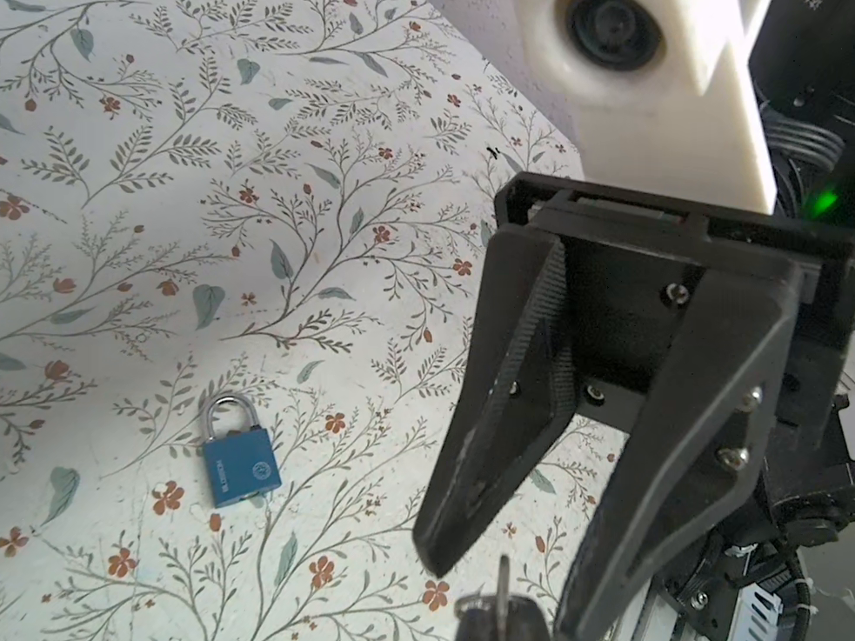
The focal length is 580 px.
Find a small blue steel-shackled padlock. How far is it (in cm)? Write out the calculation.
Position in the image: (240, 459)
Opposite edges: (222, 393), (249, 496)
Apparent size = sqrt((249 - 222)^2 + (496 - 393)^2) = 106 px
Actual size ≈ 6.8 cm
Depth = focal length * actual size / apparent size = 580 * 6.8 / 106 = 37.2 cm
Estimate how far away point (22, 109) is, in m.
0.40
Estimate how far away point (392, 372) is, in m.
0.44
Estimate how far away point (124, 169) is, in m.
0.42
